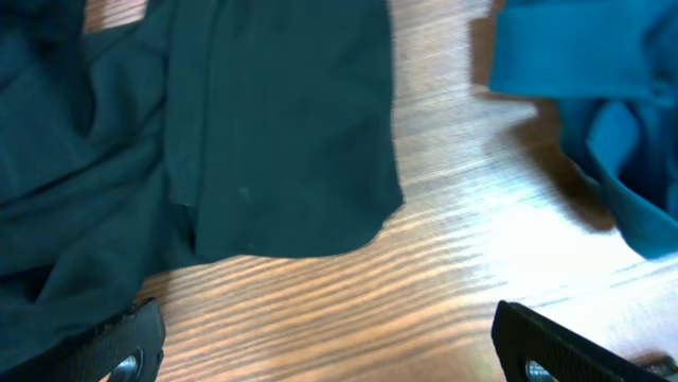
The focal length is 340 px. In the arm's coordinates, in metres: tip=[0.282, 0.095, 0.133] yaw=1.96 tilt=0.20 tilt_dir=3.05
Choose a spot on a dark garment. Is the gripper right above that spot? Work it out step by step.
Dark garment: at (196, 148)
Spot straight below the gripper: (319, 201)
Error right in the image ≈ -0.069 m
Error up in the image ≈ 0.032 m
Image right, in the arm's axes = (cos(yaw), sin(yaw)) = (cos(1.96), sin(1.96)) = (-0.379, 0.925)
Image up, in the arm's axes = (-sin(yaw), cos(yaw)) = (-0.925, -0.379)
Move = error right × image right + error up × image up = -0.069 × (-0.379, 0.925) + 0.032 × (-0.925, -0.379) = (-0.003, -0.076) m
New position = tip + move = (0.282, 0.095) + (-0.003, -0.076) = (0.279, 0.019) m
Distance to move = √((-0.003)² + (-0.076)²) = 0.076 m
Lined up (within 0.02 m)? 0.076 ≥ 0.02, so no
